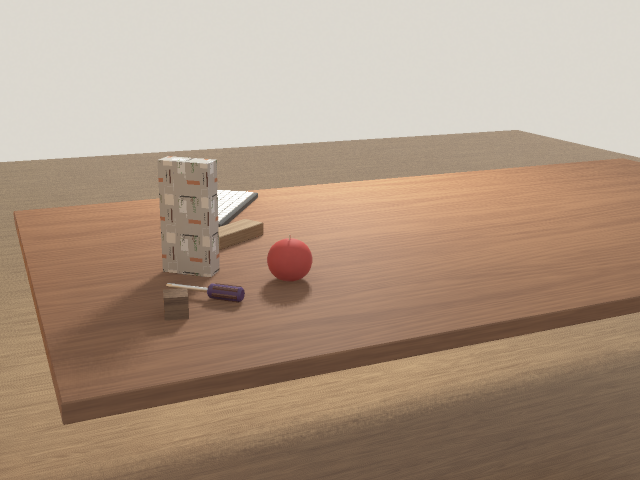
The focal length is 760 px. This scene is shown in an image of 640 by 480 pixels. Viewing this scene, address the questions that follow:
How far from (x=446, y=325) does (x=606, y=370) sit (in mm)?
1495

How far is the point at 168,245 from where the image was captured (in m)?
1.335

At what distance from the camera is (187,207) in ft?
4.276

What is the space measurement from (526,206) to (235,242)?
754 millimetres

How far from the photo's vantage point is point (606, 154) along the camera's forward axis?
6113 millimetres

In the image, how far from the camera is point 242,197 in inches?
71.78

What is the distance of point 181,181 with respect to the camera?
129.3cm

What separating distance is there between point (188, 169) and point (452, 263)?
517 millimetres

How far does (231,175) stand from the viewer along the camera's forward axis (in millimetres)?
5157

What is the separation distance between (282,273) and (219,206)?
505mm

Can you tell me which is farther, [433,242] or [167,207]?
[433,242]

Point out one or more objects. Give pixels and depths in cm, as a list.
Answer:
- box (189,215): 130.7 cm
- block (239,232): 151.8 cm

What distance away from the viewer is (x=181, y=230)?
1319mm

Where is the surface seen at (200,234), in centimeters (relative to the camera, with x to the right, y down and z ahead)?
(-20.7, -1.0, 131.1)

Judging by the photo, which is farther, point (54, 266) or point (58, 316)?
point (54, 266)

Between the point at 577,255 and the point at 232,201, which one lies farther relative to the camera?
the point at 232,201

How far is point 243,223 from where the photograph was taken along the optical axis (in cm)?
156.6

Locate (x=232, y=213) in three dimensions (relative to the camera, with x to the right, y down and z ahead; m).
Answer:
(-0.195, -0.059, 1.692)
